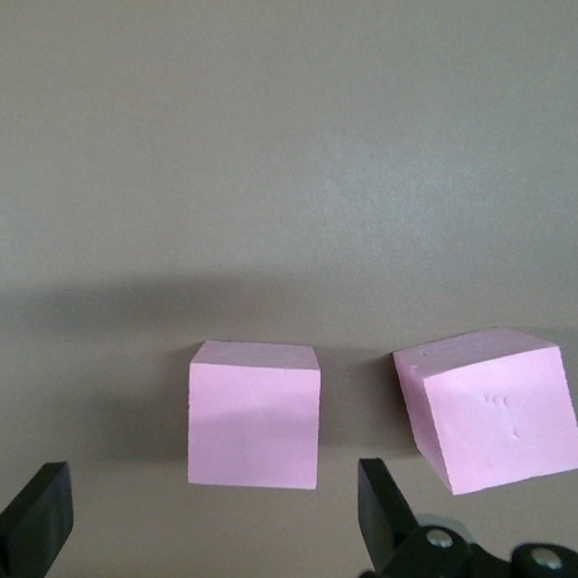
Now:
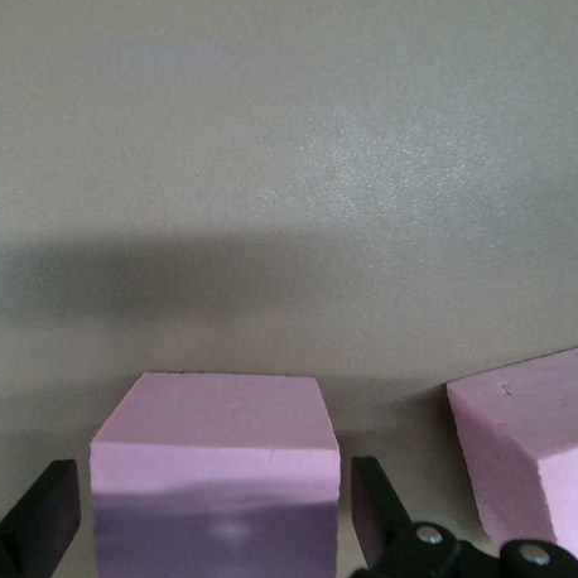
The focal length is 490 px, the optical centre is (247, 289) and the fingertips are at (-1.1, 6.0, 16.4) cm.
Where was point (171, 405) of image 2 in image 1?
[227, 353]
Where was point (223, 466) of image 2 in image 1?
[259, 377]
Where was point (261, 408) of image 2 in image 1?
[279, 356]
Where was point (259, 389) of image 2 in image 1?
[277, 349]
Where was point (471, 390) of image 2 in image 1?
[405, 354]
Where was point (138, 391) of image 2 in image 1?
[206, 347]
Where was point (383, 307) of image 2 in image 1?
[353, 304]
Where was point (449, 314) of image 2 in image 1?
[394, 309]
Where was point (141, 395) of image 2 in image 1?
[209, 349]
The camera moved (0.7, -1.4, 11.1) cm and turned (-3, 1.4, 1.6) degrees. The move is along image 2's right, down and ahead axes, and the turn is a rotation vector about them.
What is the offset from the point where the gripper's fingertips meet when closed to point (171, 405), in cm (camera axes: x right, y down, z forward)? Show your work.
Same point in image 1: (227, 353)
Lens distortion: small
Corrected for the turn = (227, 353) rotated by (3, -1.4, -1.6) degrees = (217, 328)
Parallax in y = 328 - 405 = -77 px
Pixels from centre = 328 - 289 = 39 px
Depth = (focal length × move down - pixels from centre × move ahead) / parallax = (490 × (-1.4) - 39 × 11.1) / (-77) = (-686 - 432.9) / (-77) = -1118.9 / (-77) = 14.5 cm
Right of the camera = (x - centre x) × depth / focal length = (171 - 247) × 14.5 / 490 = -2.2 cm
Down from the camera = (y - centre y) × depth / focal length = (405 - 289) × 14.5 / 490 = 3.4 cm
Offset = (right, down, depth) - fingertips = (-2.2, 3.4, 14.5) - (-1.1, 6.0, 16.4) = (-1.1, -2.6, -1.9) cm
Between the fingers? no
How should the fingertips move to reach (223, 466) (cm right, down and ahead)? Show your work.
Same point in image 1: (259, 377)
Lens distortion: small
Corrected for the turn = (259, 377) rotated by (3, -1.4, -1.6) degrees = (249, 351)
Parallax in y = 351 - 466 = -115 px
Pixels from centre = 351 - 289 = 62 px
Depth = (focal length × move down - pixels from centre × move ahead) / parallax = (490 × (-1.4) - 62 × 11.1) / (-115) = (-686 - 688.2) / (-115) = -1374.2 / (-115) = 11.9 cm
Right of the camera = (x - centre x) × depth / focal length = (223 - 247) × 11.9 / 490 = -0.6 cm
Down from the camera = (y - centre y) × depth / focal length = (466 - 289) × 11.9 / 490 = 4.3 cm
Offset = (right, down, depth) - fingertips = (-0.6, 4.3, 11.9) - (-1.1, 6.0, 16.4) = (0.5, -1.7, -4.5) cm
Between the fingers? no
